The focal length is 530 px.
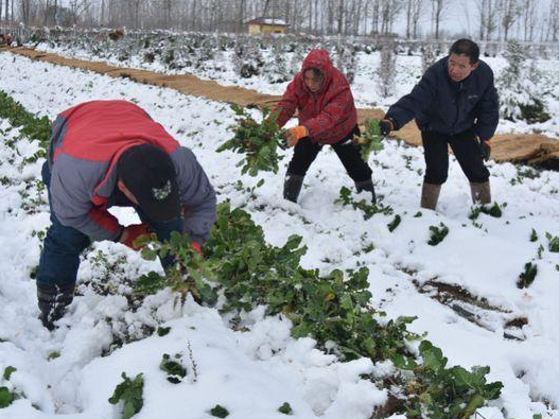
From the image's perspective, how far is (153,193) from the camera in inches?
93.1

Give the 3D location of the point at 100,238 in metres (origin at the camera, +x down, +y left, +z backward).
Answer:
(0.16, 0.98, -2.92)

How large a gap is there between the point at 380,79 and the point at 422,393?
14.2 m

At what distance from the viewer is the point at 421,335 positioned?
10.2ft

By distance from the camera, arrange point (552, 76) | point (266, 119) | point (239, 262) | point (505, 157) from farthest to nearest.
point (552, 76)
point (505, 157)
point (266, 119)
point (239, 262)

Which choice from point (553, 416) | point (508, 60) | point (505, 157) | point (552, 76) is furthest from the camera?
point (552, 76)

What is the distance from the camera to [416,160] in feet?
22.3

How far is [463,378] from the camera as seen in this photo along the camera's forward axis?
2.48 meters

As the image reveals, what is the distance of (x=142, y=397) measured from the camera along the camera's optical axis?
2491 millimetres

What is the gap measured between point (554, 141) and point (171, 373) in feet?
21.3

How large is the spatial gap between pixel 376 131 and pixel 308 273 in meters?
1.50

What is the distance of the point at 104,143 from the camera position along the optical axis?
2.50m

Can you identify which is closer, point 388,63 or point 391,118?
point 391,118

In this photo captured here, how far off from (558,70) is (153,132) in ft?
78.7

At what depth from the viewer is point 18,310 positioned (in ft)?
11.1

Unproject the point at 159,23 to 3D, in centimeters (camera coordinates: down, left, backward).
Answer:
(-1964, 1269, -5612)

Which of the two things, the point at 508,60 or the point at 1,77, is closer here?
the point at 508,60

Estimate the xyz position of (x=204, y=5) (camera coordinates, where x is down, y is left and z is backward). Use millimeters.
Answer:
(-22554, 8346, -58758)

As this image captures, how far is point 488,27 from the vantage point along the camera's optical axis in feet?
160

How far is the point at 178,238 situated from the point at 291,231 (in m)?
2.20

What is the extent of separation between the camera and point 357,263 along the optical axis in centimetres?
420

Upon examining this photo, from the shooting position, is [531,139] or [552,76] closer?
[531,139]

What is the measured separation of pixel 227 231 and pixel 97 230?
128 cm
